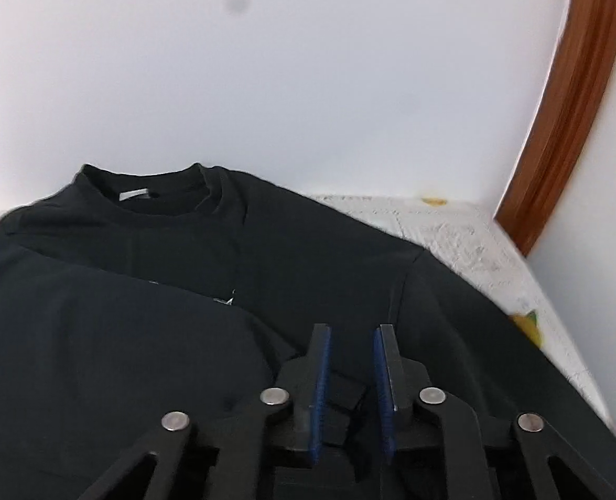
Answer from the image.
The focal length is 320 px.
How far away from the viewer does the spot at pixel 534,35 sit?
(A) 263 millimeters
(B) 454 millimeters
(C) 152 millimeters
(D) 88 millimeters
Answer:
A
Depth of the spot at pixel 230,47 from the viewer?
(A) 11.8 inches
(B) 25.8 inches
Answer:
A
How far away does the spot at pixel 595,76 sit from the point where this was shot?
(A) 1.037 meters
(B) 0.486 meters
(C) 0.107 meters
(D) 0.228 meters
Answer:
D
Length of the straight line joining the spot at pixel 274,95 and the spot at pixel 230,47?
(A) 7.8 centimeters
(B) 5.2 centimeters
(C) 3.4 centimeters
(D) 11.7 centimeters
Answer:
A
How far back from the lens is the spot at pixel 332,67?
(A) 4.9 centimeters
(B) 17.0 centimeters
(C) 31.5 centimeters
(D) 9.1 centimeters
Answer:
C
